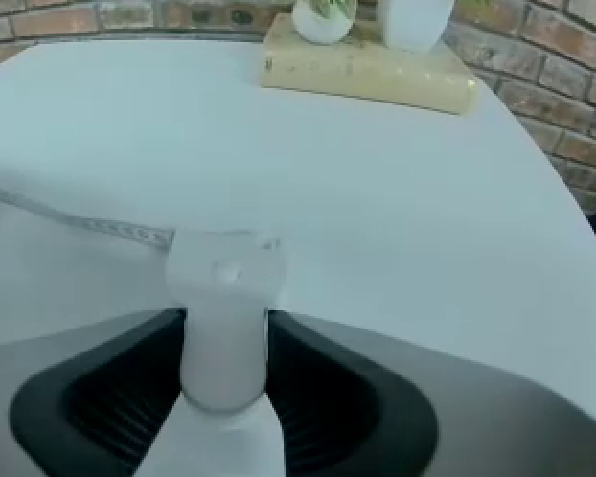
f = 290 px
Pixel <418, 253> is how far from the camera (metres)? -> 0.18 m
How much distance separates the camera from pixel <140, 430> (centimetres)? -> 9 cm
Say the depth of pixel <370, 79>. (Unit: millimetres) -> 258 mm
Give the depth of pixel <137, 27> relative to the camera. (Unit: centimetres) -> 33 cm
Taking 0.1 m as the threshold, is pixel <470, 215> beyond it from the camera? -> yep
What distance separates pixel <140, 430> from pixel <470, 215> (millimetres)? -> 224 mm
